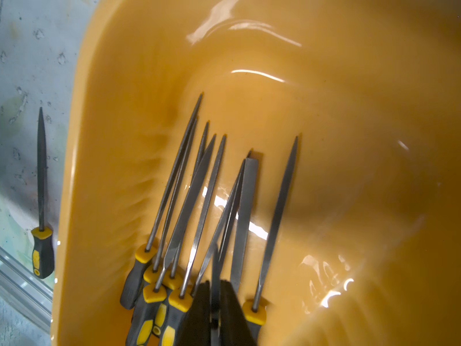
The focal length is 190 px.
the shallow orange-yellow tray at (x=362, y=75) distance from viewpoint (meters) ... 0.091
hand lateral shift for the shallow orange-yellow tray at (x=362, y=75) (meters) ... 0.071 to the right
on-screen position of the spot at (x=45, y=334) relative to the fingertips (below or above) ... below
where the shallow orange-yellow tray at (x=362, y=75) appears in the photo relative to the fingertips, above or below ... above
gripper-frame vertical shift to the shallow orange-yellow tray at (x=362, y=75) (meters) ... 0.088 up
